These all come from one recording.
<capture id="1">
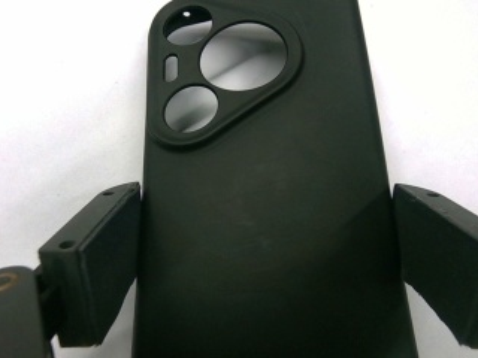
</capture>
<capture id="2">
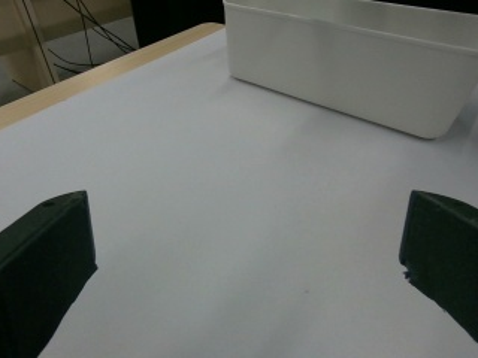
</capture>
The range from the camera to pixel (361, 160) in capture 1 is three inches.
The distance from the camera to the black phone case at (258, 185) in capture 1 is three inches.
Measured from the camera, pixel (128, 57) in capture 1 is five inches away.
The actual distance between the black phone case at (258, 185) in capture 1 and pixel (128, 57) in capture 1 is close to three inches.
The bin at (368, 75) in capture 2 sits thirteen inches from the camera.
